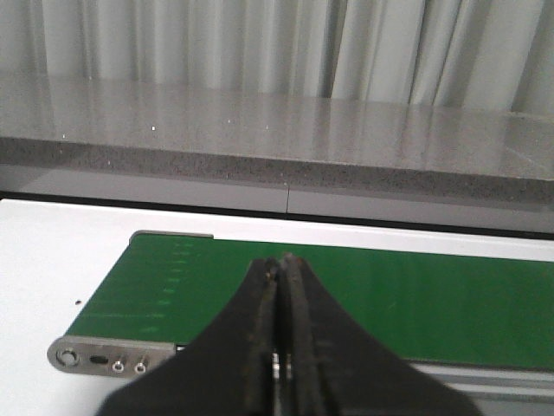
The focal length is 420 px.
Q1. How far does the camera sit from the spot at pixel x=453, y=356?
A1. Estimated at 287 millimeters.

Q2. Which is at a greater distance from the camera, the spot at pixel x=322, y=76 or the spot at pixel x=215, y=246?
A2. The spot at pixel x=322, y=76 sits farther back.

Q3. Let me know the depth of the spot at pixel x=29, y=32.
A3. The depth is 1072 millimeters.

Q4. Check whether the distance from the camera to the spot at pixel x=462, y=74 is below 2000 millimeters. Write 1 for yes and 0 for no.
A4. 1

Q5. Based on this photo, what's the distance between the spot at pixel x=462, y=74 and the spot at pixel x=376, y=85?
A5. My estimate is 222 millimeters.

